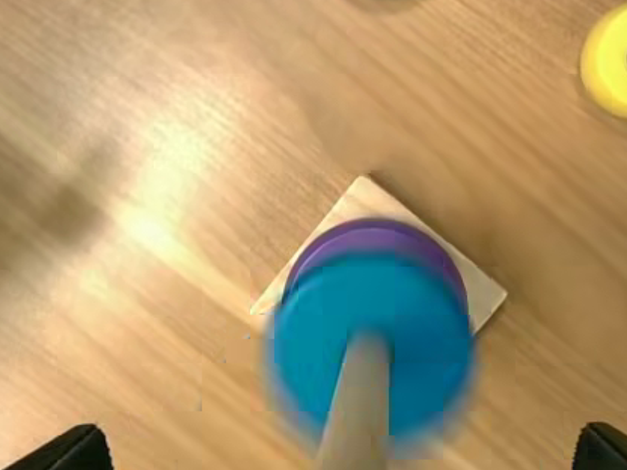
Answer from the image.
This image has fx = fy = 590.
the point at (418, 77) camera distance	10 in.
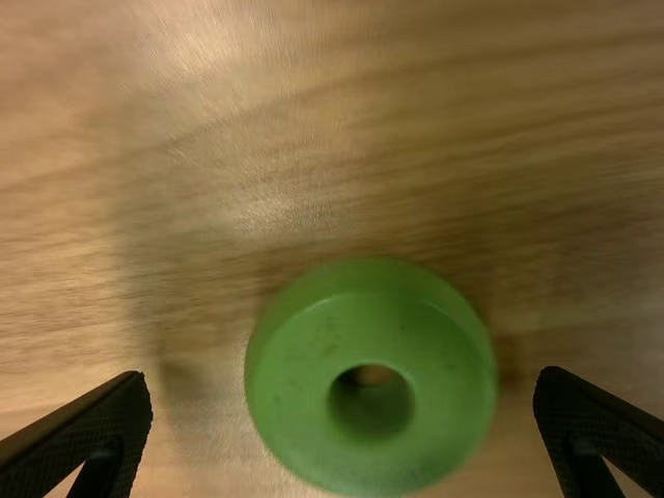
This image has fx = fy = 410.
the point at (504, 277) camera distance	4 in.
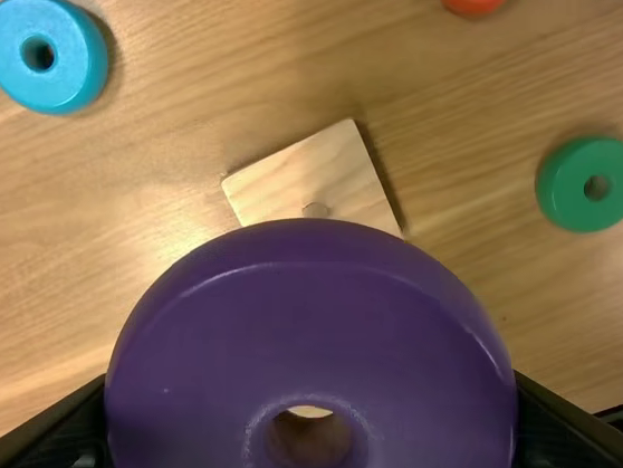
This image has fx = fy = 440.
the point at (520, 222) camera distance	11 in.
